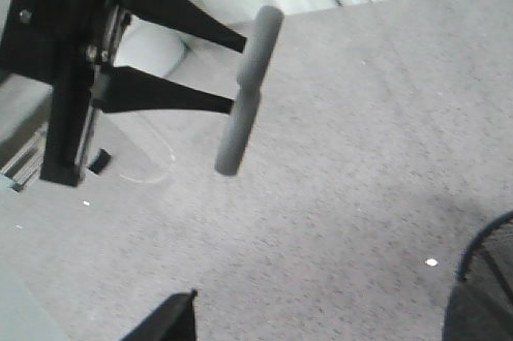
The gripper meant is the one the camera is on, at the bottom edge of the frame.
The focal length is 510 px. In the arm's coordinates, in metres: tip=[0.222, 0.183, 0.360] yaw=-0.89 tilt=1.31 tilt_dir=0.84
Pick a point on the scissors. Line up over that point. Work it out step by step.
Scissors: at (247, 53)
Where the gripper would land: below the picture
Gap right in the picture: about -0.026 m
Gap up in the picture: about 0.151 m
Picture right, in the arm's axes = (cos(yaw), sin(yaw)) = (cos(-0.89), sin(-0.89)) = (0.629, -0.777)
Picture up, in the arm's axes = (-sin(yaw), cos(yaw)) = (0.777, 0.629)
Move = gap right * picture right + gap up * picture up = -0.026 * (0.629, -0.777) + 0.151 * (0.777, 0.629) = (0.101, 0.115) m
Goal = tip + move = (0.222, 0.183) + (0.101, 0.115) = (0.323, 0.298) m
Length of the move = sqrt(0.101^2 + 0.115^2) = 0.153 m
Lined up before the move (within 0.02 m)? 0.153 >= 0.02, so no
